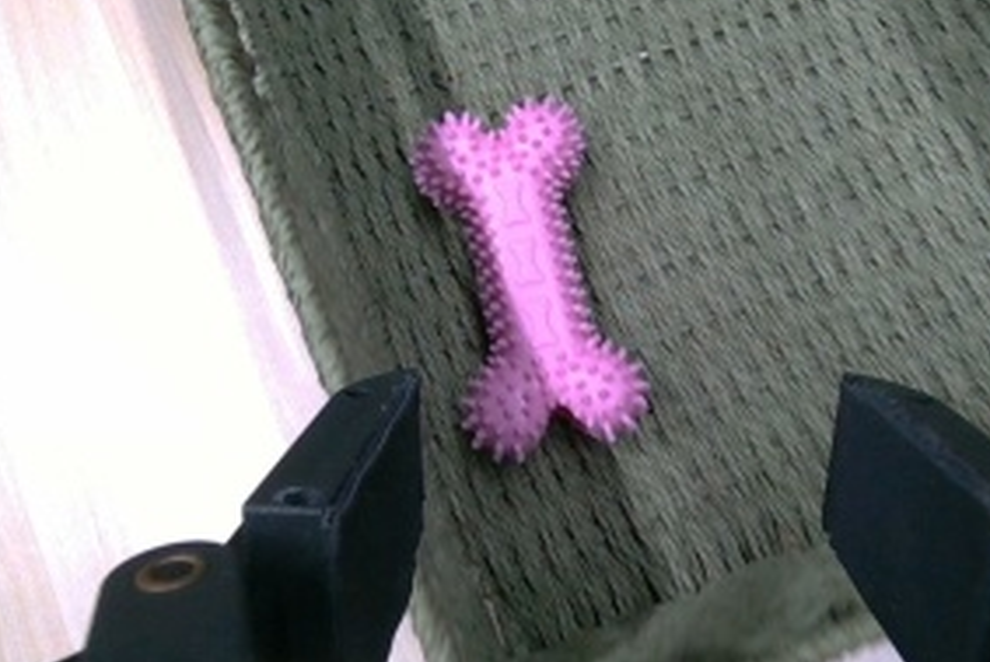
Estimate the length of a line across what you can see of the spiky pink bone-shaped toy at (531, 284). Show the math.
True span ≈ 9.7 cm
Endpoints: (500, 124), (557, 412)
Span in the image = √((557 − 500)² + (412 − 124)²) = 294 px
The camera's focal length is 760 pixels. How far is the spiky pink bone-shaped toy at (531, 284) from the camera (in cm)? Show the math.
Distance = focal length × true span ÷ span in the image = 760 × 9.7 ÷ 294 = 25.1 cm
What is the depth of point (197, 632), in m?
0.058
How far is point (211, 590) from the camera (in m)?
0.063
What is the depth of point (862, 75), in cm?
28.5
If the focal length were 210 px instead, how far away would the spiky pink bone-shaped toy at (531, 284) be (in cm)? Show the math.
Distance = focal length × true span ÷ span in the image = 210 × 9.7 ÷ 294 = 6.9 cm
